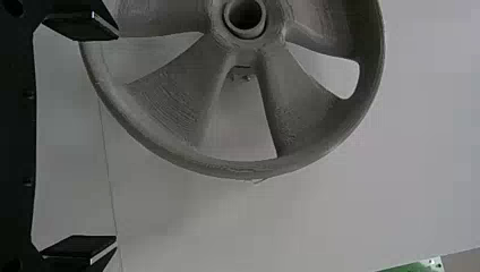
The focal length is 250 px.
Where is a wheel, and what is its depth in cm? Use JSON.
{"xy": [159, 104], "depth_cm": 21.8}
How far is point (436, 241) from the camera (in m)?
0.304
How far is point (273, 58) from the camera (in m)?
0.222
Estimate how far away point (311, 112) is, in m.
0.241
